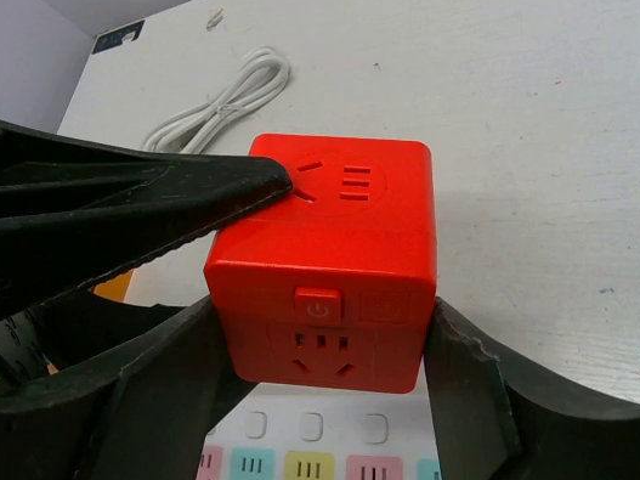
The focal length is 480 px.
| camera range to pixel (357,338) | 5.2 inches |
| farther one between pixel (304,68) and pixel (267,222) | pixel (304,68) |
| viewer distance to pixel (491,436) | 3.0 inches |
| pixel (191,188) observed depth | 4.8 inches |
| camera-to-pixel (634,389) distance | 9.0 inches |
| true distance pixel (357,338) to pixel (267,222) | 1.6 inches |
